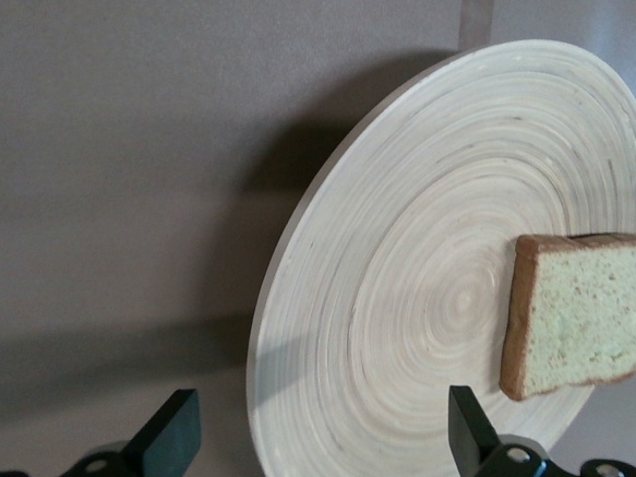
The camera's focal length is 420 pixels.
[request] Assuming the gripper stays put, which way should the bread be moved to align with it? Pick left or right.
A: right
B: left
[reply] B
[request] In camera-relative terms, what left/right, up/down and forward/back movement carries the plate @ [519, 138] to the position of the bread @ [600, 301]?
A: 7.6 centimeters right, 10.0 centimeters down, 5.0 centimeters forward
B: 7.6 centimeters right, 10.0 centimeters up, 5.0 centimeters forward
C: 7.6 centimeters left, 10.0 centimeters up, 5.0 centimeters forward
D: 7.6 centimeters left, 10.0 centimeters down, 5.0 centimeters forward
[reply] A
